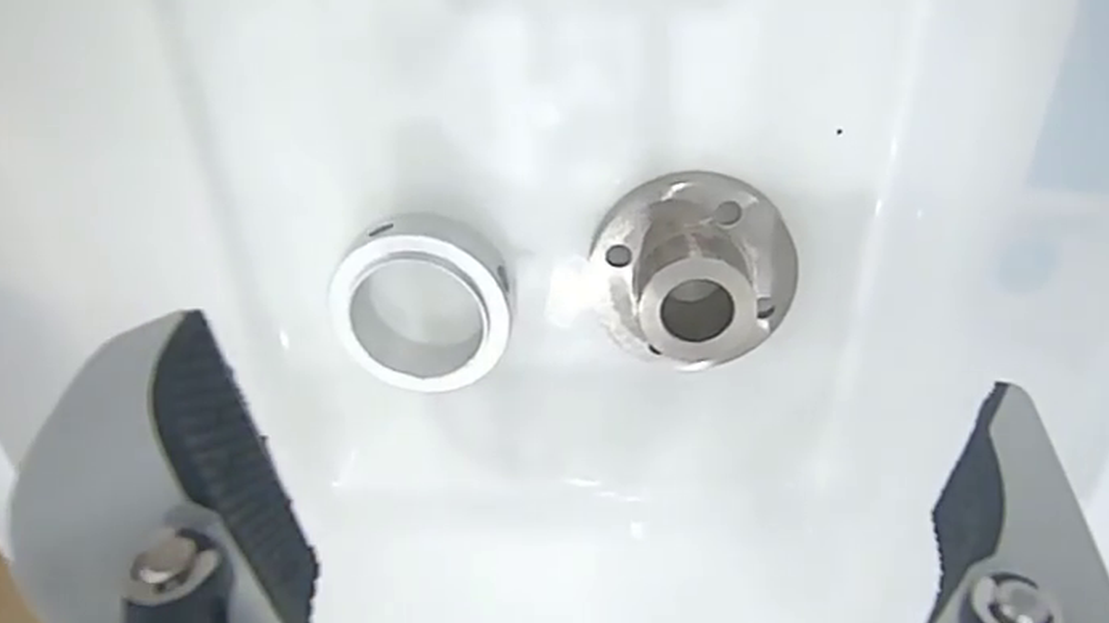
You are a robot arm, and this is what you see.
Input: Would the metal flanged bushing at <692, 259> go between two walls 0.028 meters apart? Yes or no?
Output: No.
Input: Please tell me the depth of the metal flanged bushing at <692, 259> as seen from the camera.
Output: 0.184 meters, roughly.
